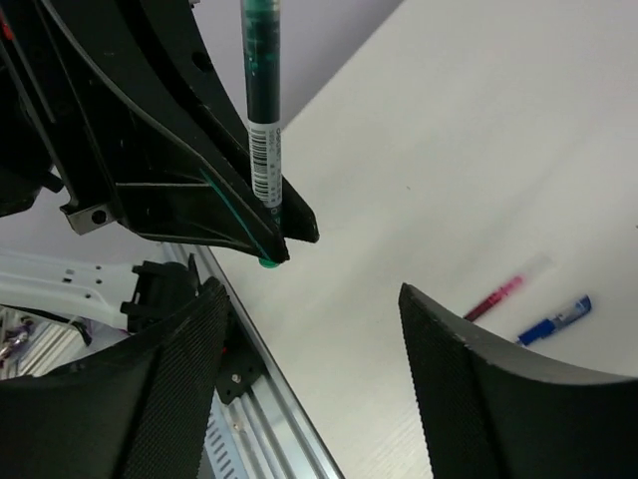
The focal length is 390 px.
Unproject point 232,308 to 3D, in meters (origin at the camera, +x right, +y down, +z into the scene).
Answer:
(-0.119, 0.096, 0.550)

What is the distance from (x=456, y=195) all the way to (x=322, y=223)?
183 mm

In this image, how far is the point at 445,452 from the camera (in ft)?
0.328

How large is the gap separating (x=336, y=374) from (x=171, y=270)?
0.222m

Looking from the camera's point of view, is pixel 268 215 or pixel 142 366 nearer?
pixel 142 366

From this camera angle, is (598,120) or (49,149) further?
(598,120)

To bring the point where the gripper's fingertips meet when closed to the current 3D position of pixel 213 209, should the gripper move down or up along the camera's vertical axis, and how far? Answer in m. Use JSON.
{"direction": "up", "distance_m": 0.032}

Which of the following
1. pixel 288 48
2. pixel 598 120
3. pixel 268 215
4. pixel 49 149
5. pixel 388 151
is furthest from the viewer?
pixel 288 48

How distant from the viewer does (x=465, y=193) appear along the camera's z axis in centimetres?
44.4

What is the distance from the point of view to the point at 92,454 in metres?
0.064

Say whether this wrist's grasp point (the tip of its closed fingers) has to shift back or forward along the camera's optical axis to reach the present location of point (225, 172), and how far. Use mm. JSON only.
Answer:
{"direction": "back", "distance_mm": 19}

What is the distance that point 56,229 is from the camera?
0.677 m

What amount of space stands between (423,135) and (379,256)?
184 mm

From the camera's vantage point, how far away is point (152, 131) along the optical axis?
147mm

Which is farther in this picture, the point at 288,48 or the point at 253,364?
the point at 288,48

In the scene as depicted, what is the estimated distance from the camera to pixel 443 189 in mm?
463

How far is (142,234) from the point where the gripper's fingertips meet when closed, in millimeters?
76

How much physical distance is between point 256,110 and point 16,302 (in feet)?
1.391

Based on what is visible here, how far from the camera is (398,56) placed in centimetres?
63.8

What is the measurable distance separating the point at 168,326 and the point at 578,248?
1.213 feet

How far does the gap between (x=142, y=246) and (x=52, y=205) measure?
0.169m

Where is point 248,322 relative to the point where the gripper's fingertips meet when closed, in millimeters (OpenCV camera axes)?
(-91, 90, 377)

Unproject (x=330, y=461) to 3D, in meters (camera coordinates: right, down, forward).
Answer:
(0.013, 0.216, 0.379)

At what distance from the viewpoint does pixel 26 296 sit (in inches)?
15.53

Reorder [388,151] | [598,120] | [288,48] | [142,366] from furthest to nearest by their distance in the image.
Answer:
[288,48], [388,151], [598,120], [142,366]

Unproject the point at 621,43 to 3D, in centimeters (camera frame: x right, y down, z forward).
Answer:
(33.6, -21.7, 42.7)

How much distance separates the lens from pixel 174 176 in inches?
5.86
